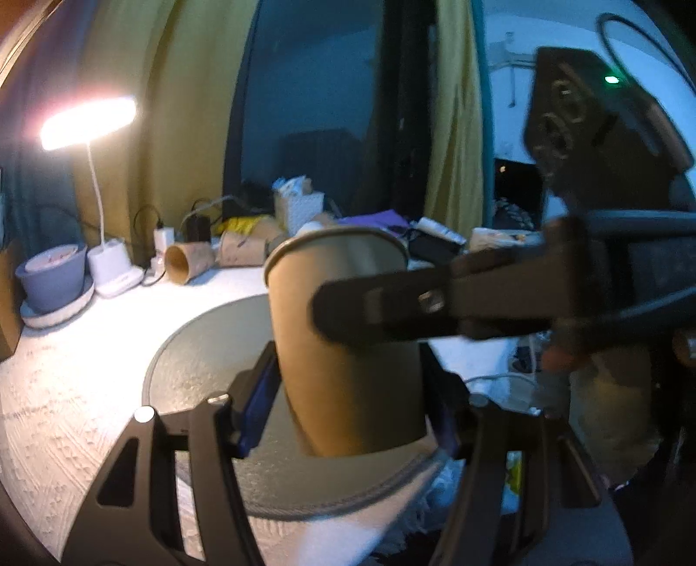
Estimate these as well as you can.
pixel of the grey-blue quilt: No grey-blue quilt in this image
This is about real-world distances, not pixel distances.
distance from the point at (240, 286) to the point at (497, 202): 170.6 centimeters
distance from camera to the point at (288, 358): 9.0 centimeters
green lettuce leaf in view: No
